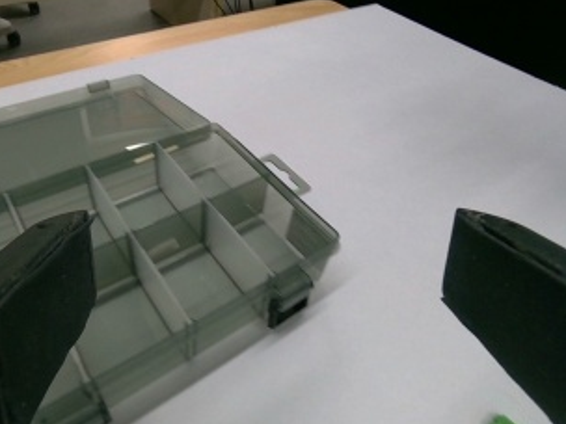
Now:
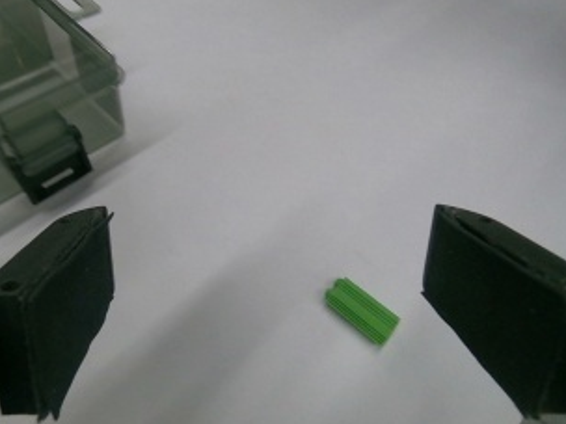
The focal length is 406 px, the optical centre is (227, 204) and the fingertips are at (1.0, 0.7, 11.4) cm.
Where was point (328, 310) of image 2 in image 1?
out of view
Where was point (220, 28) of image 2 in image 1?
[373, 193]
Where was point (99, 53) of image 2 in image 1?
[327, 231]
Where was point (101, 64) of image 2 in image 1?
[328, 240]
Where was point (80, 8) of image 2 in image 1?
[297, 187]
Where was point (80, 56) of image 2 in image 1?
[305, 227]
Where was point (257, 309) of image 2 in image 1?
out of view
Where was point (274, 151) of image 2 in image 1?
[429, 301]
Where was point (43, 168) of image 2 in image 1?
[289, 307]
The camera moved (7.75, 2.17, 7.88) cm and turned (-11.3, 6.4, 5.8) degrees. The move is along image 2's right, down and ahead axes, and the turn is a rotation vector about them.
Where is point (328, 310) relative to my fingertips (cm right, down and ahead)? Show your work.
In image 1: out of view, so can't triangulate
Depth ≈ 14.7 cm
Right of the camera = (x - centre x) · depth / focal length = (328 - 227) · 14.7 / 406 = 3.7 cm
Down from the camera = (y - centre y) · depth / focal length = (310 - 204) · 14.7 / 406 = 3.8 cm
From the fingertips = (right, down, depth) - fingertips = (3.7, 3.8, 14.7) - (1.0, 0.7, 11.4) = (2.7, 3.1, 3.3) cm
Would the fingertips close on that exact spot? no
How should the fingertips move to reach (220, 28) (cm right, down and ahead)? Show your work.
In image 1: (373, 193)
Lens distortion: small
With the camera's turn undone = (373, 193) rotated by (11.3, -6.4, -5.8) degrees = (321, 101)
Disparity in x = 321 - 220 = 101 px
Pixels from centre = 321 - 227 = 94 px
Depth = (focal length · move right - pixels from centre · move ahead) / disparity = (406 · 7.75 - 94 · 7.88) / 101 = (3146.5 - 740.72) / 101 = 2405.78 / 101 = 23.8 cm
Right of the camera = (x - centre x) · depth / focal length = (220 - 227) · 23.8 / 406 = -0.4 cm
Down from the camera = (y - centre y) · depth / focal length = (28 - 204) · 23.8 / 406 = -10.3 cm
From the fingertips = (right, down, depth) - fingertips = (-0.4, -10.3, 23.8) - (1.0, 0.7, 11.4) = (-1.4, -11.0, 12.4) cm
Would the fingertips close on that exact spot? no
